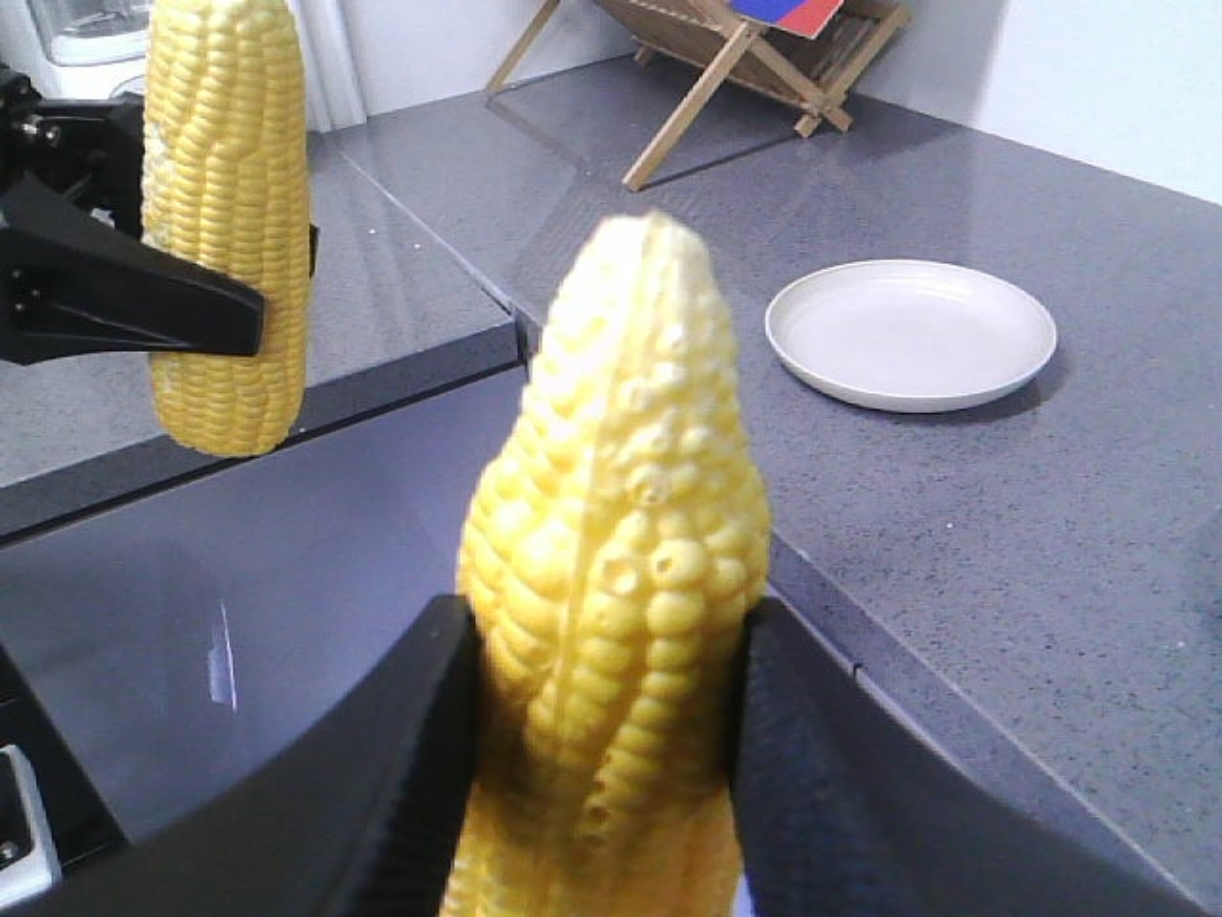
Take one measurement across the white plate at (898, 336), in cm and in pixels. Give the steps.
Physical size ≈ 20.8 cm
Endpoints: (768, 336), (1054, 336)
Size in pixels = 1054 − 768 = 286 px
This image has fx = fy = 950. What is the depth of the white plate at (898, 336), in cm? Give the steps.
Distance from the camera = focal length × physical size ÷ size in pixels = 950 × 20.8 ÷ 286 = 69.1 cm
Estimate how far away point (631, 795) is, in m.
0.108
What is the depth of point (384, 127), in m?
1.290
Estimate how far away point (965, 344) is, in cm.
73.7
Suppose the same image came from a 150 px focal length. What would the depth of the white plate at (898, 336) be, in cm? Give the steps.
Distance from the camera = focal length × physical size ÷ size in pixels = 150 × 20.8 ÷ 286 = 10.9 cm
